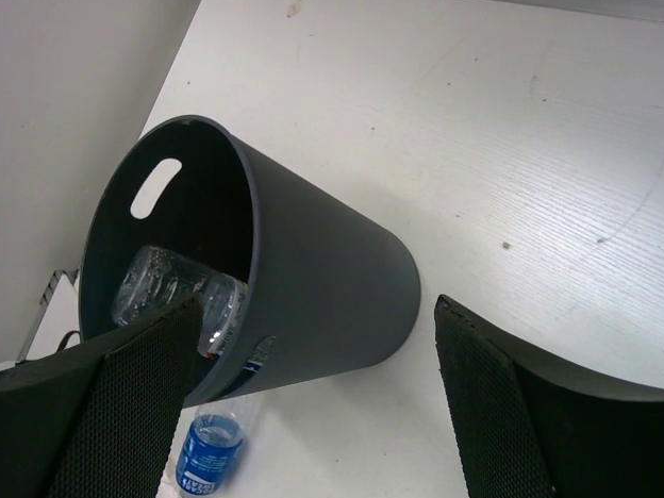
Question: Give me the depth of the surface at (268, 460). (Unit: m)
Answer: About 0.49 m.

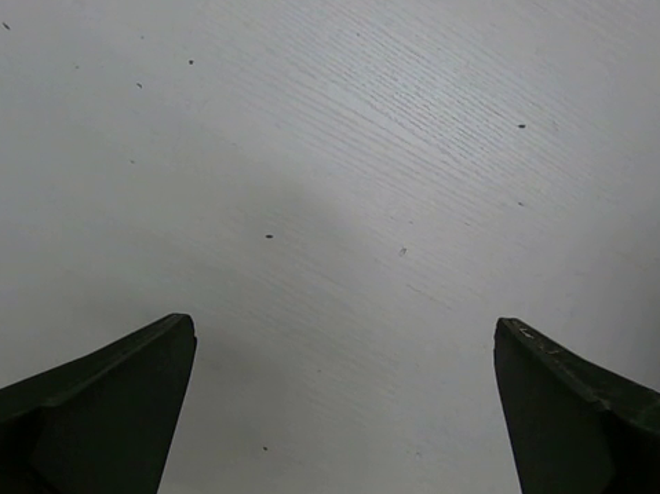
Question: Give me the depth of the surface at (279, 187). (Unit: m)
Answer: About 0.30 m.

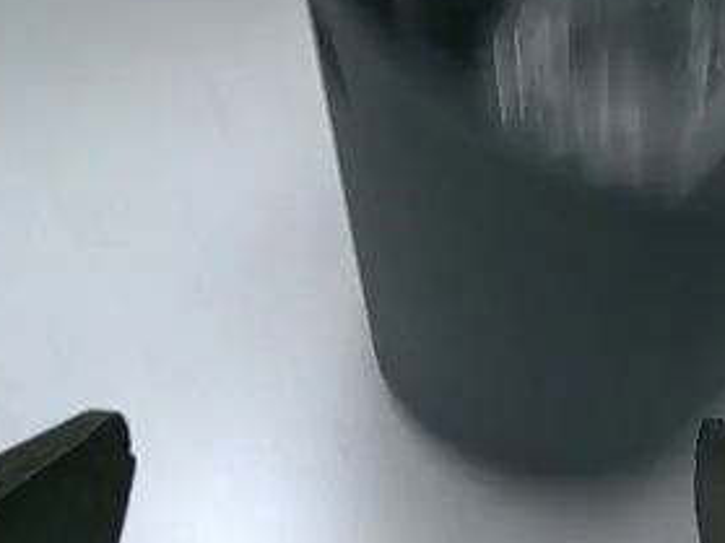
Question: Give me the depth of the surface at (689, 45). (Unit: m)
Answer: About 0.29 m.

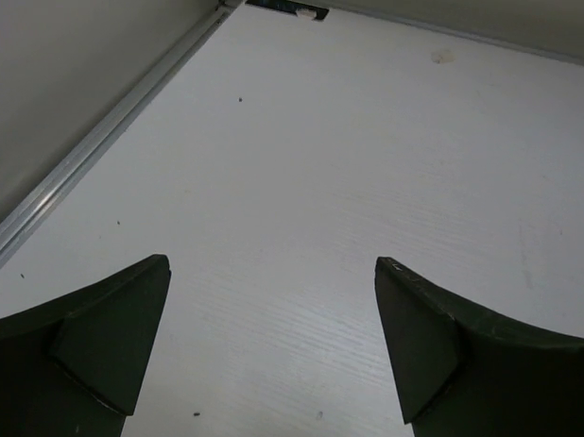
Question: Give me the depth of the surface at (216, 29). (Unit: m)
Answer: About 0.49 m.

